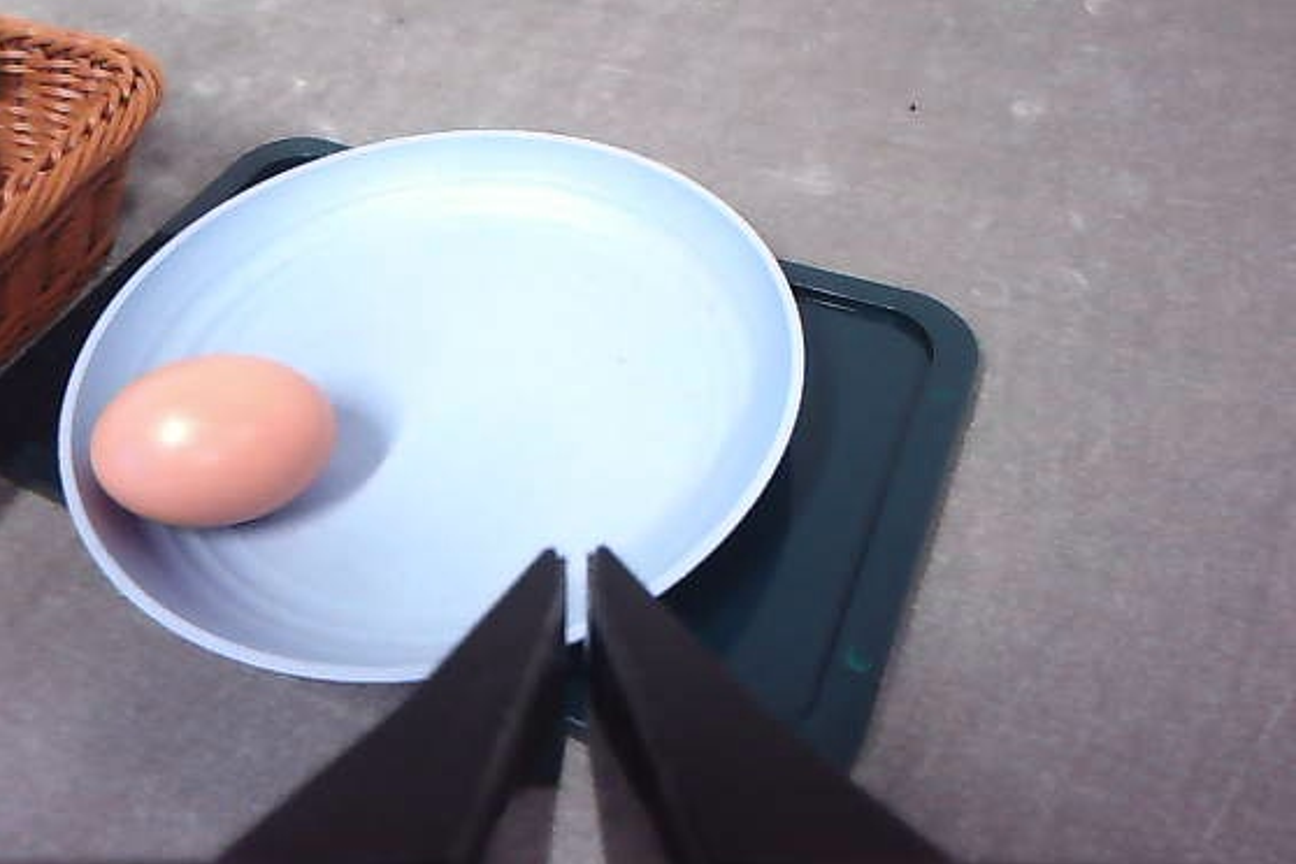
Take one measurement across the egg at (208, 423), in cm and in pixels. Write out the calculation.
Physical span ≈ 4.4 cm
Edges: (192, 358), (233, 524)
Span in the image = sqrt((233 - 192)^2 + (524 - 358)^2) = 171 px
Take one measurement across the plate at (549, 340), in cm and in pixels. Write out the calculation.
Physical span ≈ 19.0 cm
Edges: (66, 492), (794, 312)
Span in the image = sqrt((794 - 66)^2 + (492 - 312)^2) = 750 px
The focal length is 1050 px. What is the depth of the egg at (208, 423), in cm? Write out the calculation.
Distance = focal length * physical span / span in the image = 1050 * 4.4 / 171 = 27.0 cm
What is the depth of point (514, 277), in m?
0.333
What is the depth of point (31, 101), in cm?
36.5
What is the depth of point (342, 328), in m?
0.322
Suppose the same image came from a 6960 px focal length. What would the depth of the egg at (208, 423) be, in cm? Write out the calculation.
Distance = focal length * physical span / span in the image = 6960 * 4.4 / 171 = 179.1 cm
